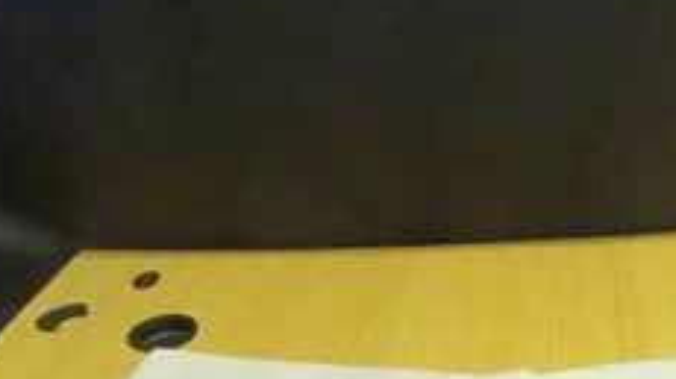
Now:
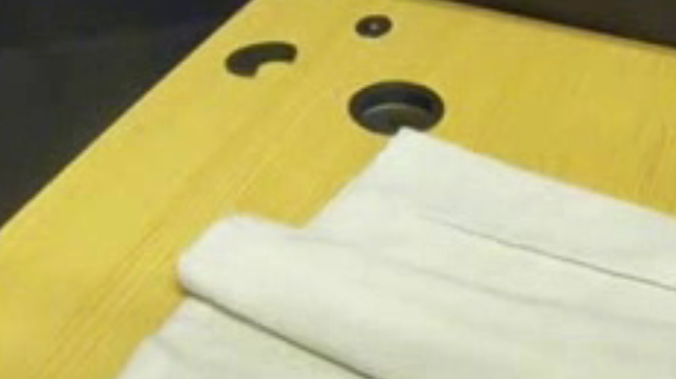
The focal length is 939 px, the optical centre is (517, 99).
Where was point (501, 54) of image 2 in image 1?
[242, 281]
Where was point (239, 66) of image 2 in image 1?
[46, 325]
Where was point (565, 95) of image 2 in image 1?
[293, 300]
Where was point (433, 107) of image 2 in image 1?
[190, 328]
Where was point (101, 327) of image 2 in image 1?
out of view
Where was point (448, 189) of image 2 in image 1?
out of view
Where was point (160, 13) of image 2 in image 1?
out of view
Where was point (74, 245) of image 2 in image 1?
out of view
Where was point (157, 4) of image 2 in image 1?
out of view
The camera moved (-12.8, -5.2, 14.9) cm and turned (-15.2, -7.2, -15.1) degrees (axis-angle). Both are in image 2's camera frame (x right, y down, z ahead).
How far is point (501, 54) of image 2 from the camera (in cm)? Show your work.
Match in image 1: (242, 281)
Lens distortion: too large to triangulate
Depth ≈ 60.5 cm
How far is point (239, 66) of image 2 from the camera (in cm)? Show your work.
Match in image 1: (46, 325)
Lens distortion: too large to triangulate
Depth ≈ 56.5 cm
